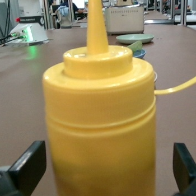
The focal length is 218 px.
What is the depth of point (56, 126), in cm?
10.5
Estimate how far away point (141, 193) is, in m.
0.12
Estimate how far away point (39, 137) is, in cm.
33.8
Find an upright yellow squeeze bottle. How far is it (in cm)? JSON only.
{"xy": [98, 117], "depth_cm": 9.6}
